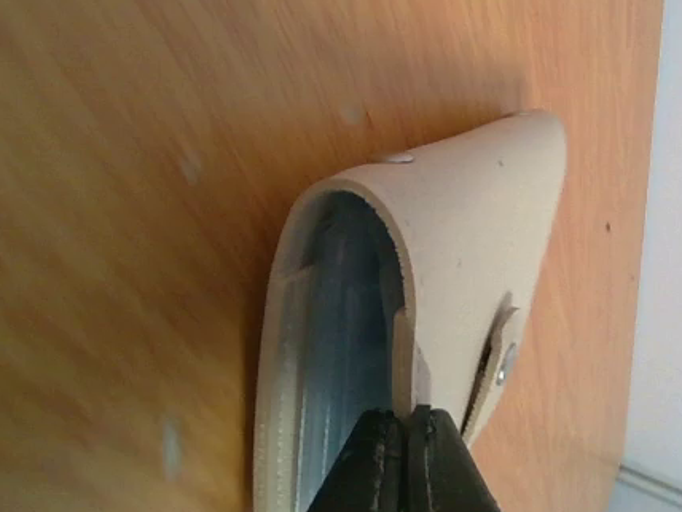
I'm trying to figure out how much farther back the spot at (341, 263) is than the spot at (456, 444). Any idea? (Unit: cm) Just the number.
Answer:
2.1
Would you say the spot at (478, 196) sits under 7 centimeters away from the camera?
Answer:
No
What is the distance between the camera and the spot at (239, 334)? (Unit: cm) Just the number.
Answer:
10.3
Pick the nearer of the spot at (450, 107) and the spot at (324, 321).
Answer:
spot at (324, 321)
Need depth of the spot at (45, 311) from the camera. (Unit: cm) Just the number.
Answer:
7.4
